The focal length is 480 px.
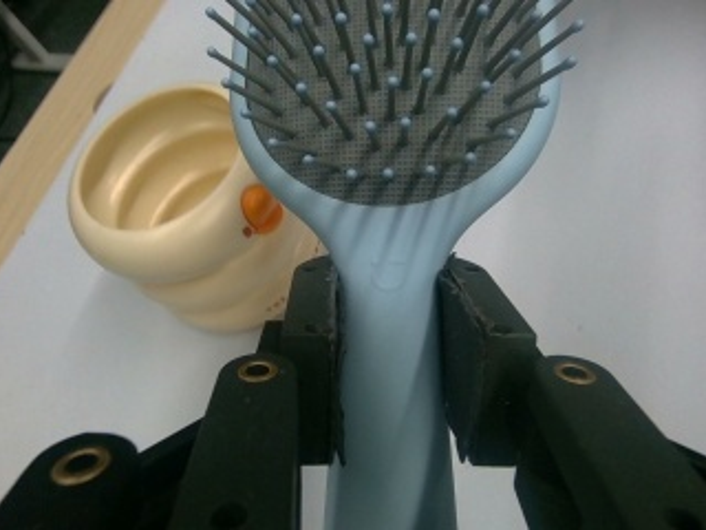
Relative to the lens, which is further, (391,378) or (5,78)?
(5,78)

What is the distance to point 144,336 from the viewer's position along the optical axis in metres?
0.285

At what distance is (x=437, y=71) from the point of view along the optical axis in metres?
0.081

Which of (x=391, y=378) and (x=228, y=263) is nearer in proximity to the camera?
(x=391, y=378)

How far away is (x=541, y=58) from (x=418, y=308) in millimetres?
48

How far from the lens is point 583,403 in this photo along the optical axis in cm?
6.1

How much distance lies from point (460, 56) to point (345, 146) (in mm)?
24

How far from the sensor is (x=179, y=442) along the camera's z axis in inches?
2.62

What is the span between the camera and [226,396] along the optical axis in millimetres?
63

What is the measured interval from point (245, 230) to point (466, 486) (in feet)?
0.494

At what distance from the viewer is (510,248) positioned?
0.262m

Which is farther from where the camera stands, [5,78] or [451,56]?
[5,78]

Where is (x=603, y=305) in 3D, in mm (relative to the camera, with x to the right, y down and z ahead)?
(125, 20, 240)

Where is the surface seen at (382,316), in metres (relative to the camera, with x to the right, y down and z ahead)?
(0.005, 0.009, 0.084)

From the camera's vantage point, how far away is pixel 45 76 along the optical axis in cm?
160.3

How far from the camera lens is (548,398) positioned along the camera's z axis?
6.2 cm

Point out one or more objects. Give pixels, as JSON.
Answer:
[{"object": "cup", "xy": [173, 217]}]

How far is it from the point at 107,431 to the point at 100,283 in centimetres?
9.7
